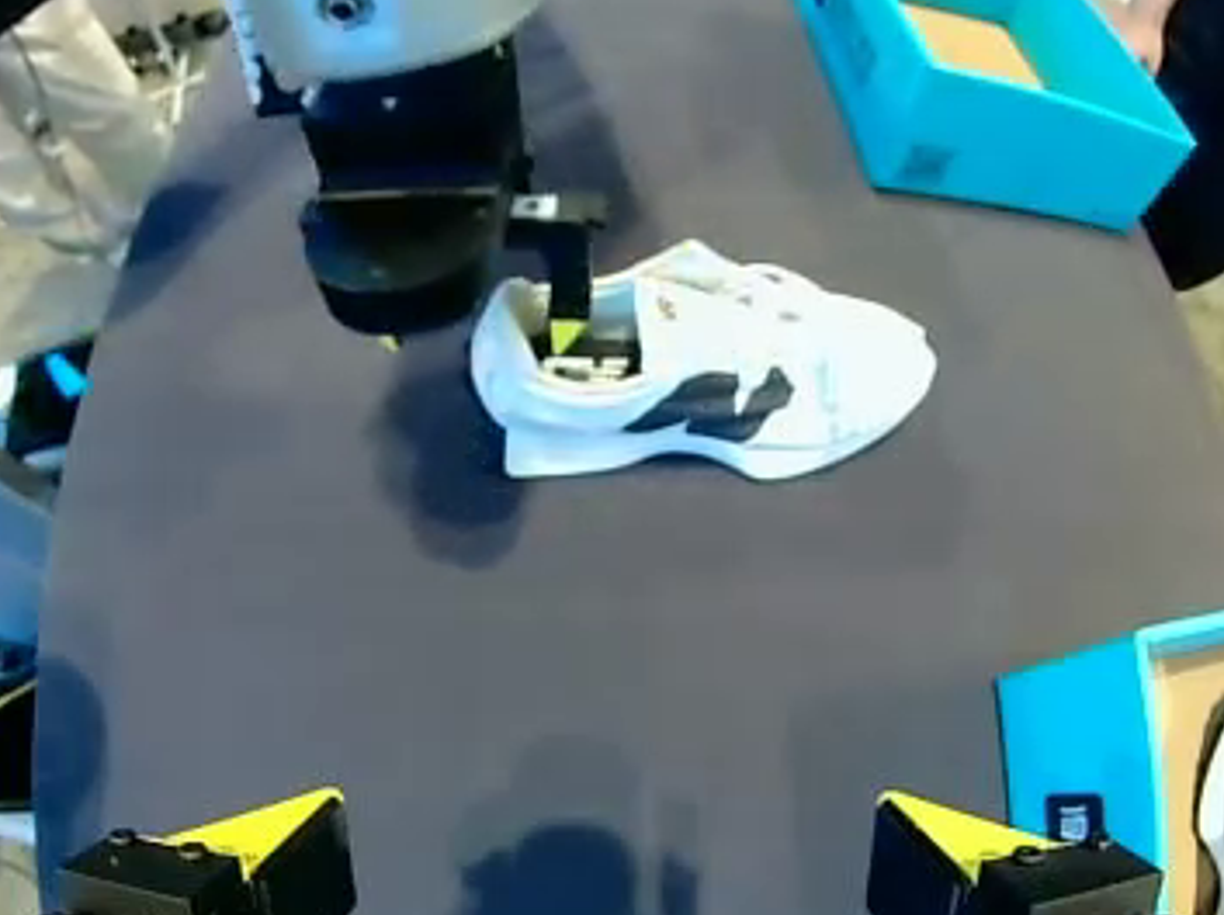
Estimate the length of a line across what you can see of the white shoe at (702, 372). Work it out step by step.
Physical size ≈ 12.8 cm
Edge pixels: (702, 244), (702, 459)
Size in pixels = 459 - 244 = 215 px
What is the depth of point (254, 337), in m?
0.47
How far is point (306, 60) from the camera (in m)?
0.17
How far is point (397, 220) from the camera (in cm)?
22.7
